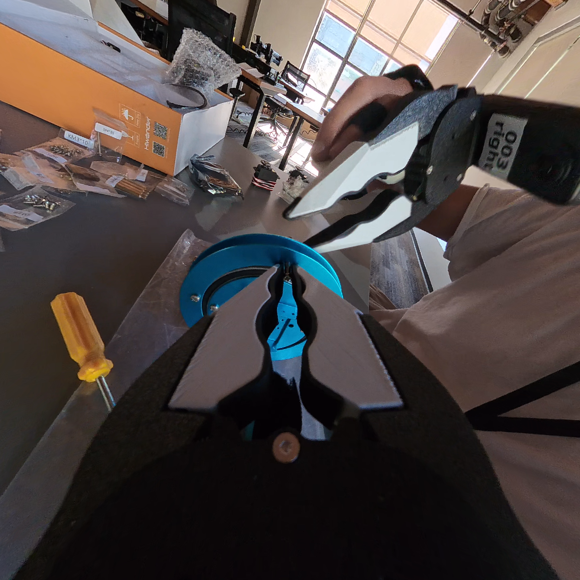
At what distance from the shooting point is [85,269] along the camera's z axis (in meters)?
0.21

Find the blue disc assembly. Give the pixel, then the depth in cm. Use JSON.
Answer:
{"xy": [251, 260], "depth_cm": 15.1}

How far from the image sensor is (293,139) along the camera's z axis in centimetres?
244.3

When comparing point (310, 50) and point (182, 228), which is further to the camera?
point (310, 50)

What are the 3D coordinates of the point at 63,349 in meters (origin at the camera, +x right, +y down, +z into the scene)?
(-0.151, 0.040, 0.163)

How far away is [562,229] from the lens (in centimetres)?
28.5

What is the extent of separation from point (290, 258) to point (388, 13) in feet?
22.17

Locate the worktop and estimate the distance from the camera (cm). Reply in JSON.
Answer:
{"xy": [94, 257], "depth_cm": 22.0}

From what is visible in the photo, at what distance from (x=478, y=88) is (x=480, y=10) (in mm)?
1046

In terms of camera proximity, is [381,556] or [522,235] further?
[522,235]

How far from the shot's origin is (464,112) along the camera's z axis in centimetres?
16.3

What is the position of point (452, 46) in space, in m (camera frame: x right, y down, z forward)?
(2.896, -4.324, 4.325)

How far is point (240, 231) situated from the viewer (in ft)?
1.17

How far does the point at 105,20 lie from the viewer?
78.46 inches

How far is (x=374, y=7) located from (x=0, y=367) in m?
6.87

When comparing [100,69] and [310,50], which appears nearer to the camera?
[100,69]

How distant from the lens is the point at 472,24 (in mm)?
3975

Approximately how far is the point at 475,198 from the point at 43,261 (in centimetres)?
50.1

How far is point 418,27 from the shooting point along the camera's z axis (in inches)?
172.19
